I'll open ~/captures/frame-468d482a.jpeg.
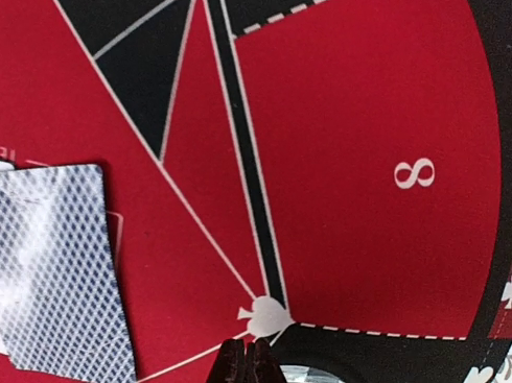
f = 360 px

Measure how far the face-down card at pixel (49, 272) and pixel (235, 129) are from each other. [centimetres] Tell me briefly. They're about 8.2 cm apart.
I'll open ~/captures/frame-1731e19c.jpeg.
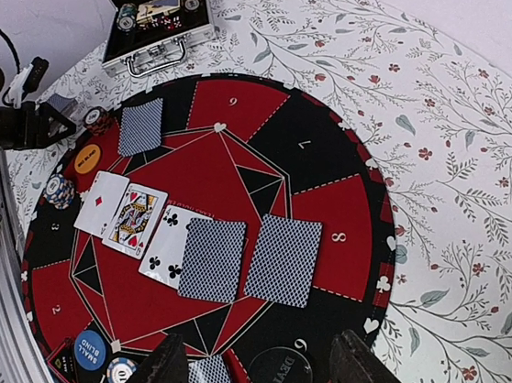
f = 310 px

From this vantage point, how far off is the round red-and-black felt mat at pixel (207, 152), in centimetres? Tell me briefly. 37.4 cm, roughly.
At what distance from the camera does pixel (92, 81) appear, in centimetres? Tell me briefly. It's about 50.2 cm away.
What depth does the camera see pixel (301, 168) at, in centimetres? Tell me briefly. I'd estimate 34.1 cm.
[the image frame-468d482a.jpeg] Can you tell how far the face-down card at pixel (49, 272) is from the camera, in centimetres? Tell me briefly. 10.9 cm or so.
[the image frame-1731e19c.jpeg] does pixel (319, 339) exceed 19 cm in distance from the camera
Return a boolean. true
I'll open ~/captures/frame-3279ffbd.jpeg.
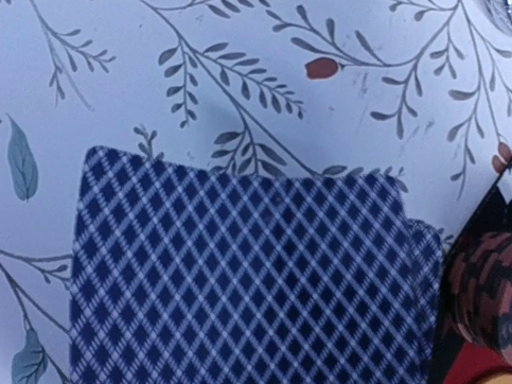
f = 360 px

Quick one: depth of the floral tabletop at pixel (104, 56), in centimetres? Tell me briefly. Roughly 10.0 cm from the viewpoint.
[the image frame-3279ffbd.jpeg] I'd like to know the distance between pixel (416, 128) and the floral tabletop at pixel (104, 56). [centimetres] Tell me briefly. I'd say 10.2 cm.
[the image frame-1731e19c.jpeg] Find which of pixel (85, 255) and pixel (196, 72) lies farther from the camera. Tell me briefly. Pixel (196, 72) is further away.
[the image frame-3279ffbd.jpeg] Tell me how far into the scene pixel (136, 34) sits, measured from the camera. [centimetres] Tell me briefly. Roughly 10.1 cm from the viewpoint.
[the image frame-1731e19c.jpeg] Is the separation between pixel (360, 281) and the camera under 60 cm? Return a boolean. true
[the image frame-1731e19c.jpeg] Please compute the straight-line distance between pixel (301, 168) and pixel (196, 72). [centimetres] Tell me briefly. I'd say 23.5 cm.
